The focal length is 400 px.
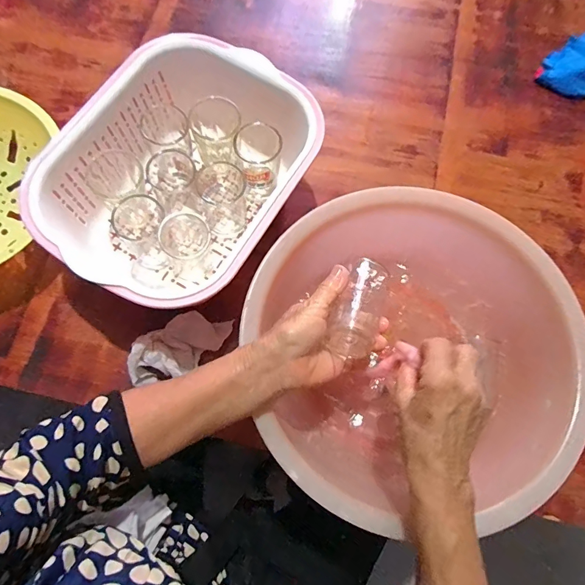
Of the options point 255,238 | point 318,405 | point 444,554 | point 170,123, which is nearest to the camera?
point 444,554

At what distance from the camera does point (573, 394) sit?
1.264ft

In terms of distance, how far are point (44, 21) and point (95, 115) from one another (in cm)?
33.1

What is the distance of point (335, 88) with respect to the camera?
2.002 feet

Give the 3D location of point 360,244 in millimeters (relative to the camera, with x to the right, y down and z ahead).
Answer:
(80, -56, 487)

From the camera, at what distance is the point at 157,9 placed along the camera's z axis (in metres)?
0.62

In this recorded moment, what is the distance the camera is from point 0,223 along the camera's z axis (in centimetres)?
49.1

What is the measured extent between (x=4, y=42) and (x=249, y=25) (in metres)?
0.36

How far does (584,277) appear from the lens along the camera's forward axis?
0.54 meters

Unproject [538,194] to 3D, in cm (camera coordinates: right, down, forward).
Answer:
(33.5, -13.2, 57.5)

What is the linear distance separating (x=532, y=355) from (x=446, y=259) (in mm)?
140

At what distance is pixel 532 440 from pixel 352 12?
2.182ft

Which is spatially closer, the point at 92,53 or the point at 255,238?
the point at 255,238

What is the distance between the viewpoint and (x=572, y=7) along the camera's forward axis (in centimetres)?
70.0

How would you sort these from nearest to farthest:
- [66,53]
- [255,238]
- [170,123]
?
[255,238] < [170,123] < [66,53]

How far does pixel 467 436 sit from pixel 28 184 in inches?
18.18

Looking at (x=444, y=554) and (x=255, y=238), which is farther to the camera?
(x=255, y=238)

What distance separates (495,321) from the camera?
47.3cm

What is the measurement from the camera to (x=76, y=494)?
0.924ft

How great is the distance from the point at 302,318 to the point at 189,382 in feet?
0.35

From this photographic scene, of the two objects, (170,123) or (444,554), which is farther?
(170,123)

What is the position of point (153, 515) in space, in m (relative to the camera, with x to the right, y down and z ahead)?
(-0.141, 0.226, 0.383)

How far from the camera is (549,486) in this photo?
34.8 centimetres
